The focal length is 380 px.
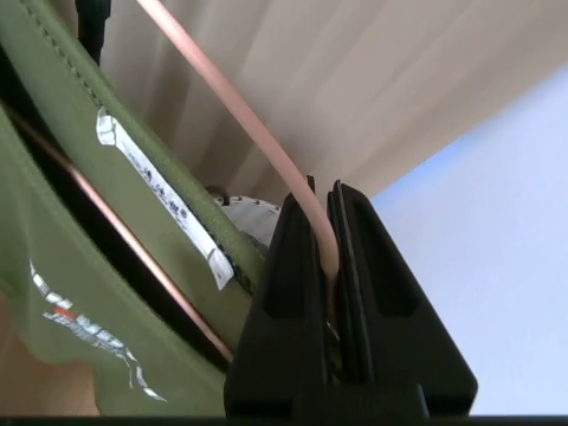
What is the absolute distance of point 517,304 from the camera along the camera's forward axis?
73.1cm

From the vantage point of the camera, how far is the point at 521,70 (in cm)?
68.6

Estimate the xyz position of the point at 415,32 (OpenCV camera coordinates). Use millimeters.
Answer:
(232, -317, 665)

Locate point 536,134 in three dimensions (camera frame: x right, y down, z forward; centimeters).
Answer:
(47.8, -14.9, 70.7)

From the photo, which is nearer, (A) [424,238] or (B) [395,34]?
(B) [395,34]

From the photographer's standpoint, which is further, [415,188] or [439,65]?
[415,188]

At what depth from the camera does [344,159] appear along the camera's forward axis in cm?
101.2

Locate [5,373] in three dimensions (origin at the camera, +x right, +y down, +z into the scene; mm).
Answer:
(-617, 356, 863)

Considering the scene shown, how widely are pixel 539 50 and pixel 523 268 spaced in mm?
397

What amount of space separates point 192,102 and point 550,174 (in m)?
0.762

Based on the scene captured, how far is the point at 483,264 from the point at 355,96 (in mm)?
445

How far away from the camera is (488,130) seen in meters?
0.793

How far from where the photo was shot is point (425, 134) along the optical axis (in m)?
0.874

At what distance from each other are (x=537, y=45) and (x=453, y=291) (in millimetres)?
514

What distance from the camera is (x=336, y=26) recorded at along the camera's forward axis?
689 millimetres

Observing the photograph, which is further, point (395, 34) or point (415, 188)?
point (415, 188)

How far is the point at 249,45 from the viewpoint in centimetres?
74.8

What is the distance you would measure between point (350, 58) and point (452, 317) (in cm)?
60.2

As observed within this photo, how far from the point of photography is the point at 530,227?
0.715 m

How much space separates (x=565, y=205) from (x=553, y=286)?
14.9 cm

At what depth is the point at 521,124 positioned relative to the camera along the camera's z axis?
0.730m
